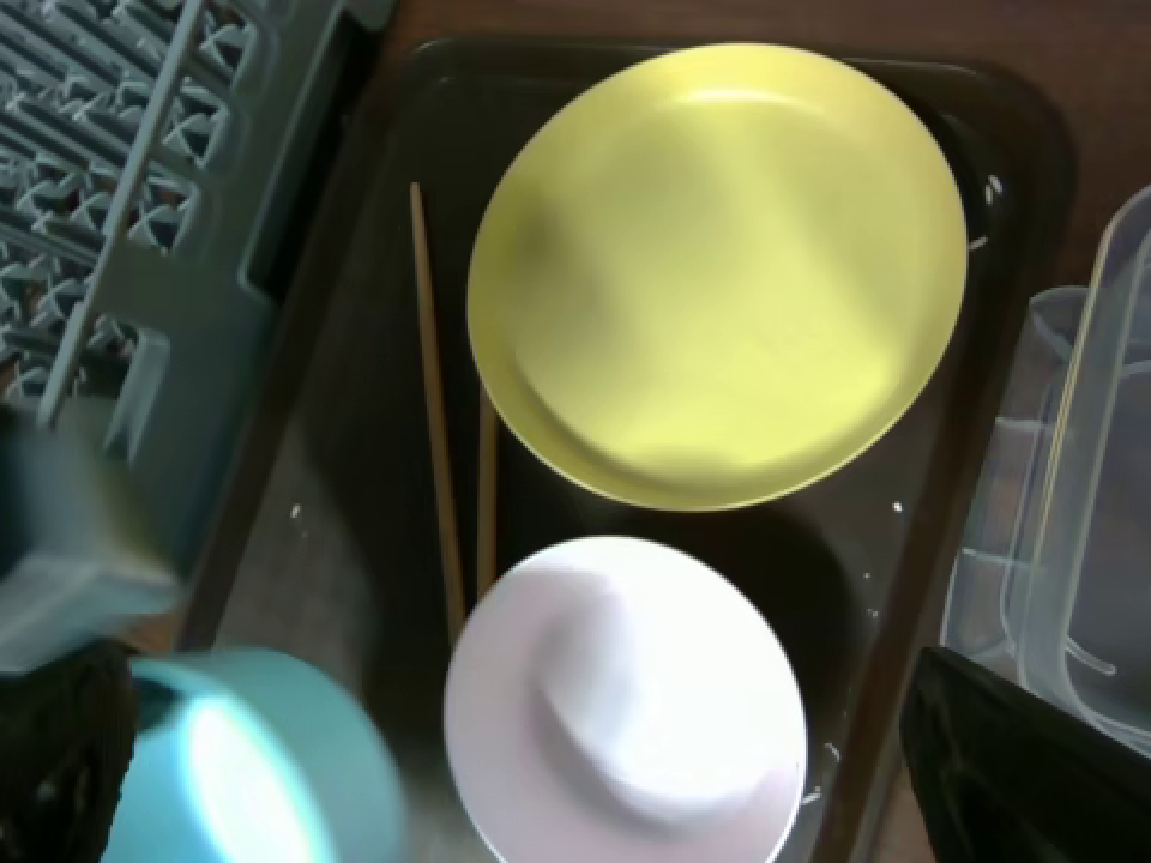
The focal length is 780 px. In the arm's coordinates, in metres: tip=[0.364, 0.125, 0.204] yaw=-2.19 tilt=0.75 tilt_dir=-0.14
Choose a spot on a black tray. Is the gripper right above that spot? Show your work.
Black tray: pixel (320, 574)
Spot straight below the gripper: (730, 642)
Error right in the picture: about -0.184 m
Error up in the picture: about 0.024 m
Picture right, in the arm's axes = (cos(yaw), sin(yaw)) = (cos(-2.19), sin(-2.19)) = (-0.580, -0.814)
Picture up, in the arm's axes = (-sin(yaw), cos(yaw)) = (0.814, -0.580)
Move = error right * picture right + error up * picture up = -0.184 * (-0.580, -0.814) + 0.024 * (0.814, -0.580) = (0.126, 0.136) m
Target = tip + move = (0.364, 0.125) + (0.126, 0.136) = (0.490, 0.261) m
Length of the move = sqrt(0.126^2 + 0.136^2) = 0.185 m
Lined up (within 0.02 m)? 0.185 >= 0.02, so no
